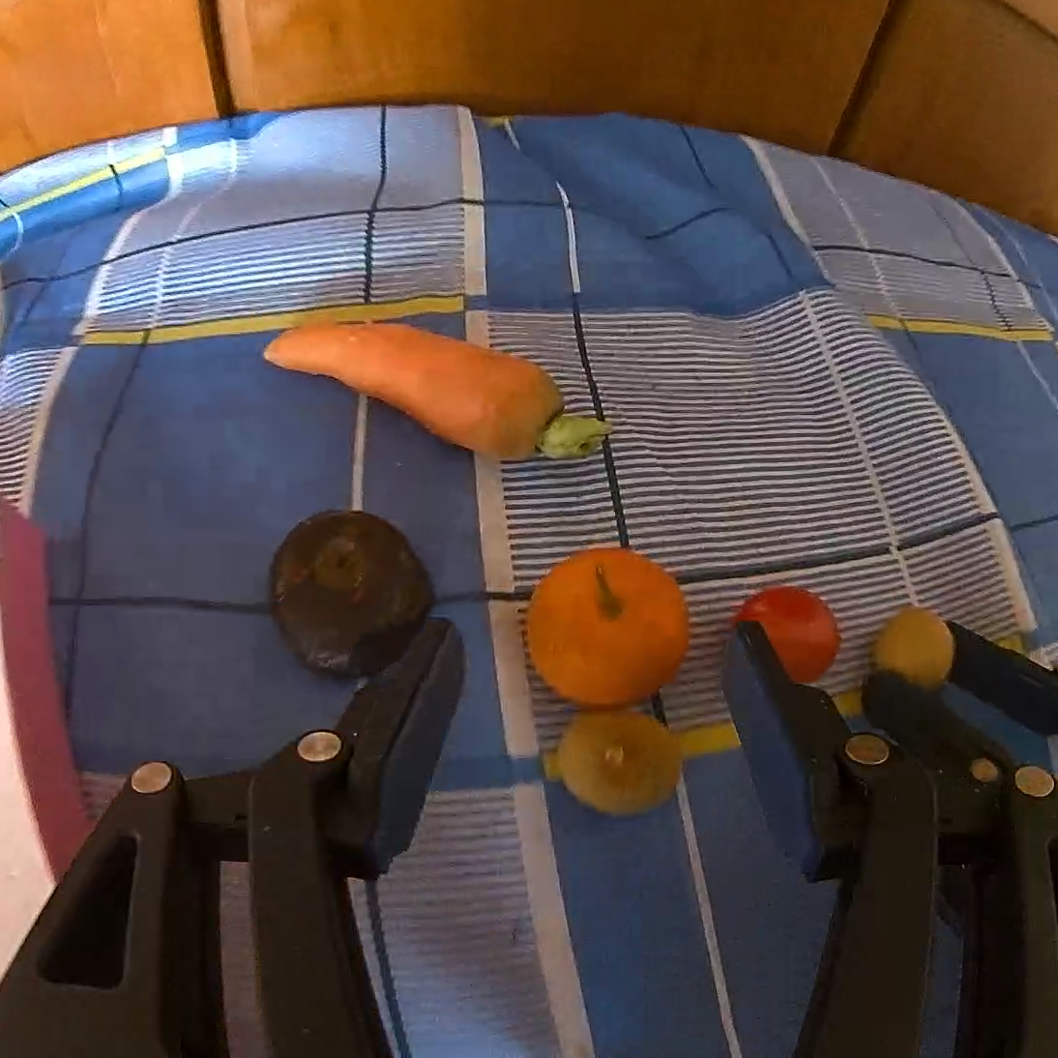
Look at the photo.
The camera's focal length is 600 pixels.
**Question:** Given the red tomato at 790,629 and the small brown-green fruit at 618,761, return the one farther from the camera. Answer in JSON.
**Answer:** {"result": "red tomato"}

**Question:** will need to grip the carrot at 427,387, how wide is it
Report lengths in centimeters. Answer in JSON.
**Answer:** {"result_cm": 2.8}

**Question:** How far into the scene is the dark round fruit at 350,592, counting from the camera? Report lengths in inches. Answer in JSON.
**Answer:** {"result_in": 5.1}

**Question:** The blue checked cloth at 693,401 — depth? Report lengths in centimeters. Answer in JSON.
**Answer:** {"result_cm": 20.3}

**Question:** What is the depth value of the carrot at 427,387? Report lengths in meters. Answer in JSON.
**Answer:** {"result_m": 0.167}

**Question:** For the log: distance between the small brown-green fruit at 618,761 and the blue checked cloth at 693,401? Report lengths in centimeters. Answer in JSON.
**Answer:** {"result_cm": 12.4}

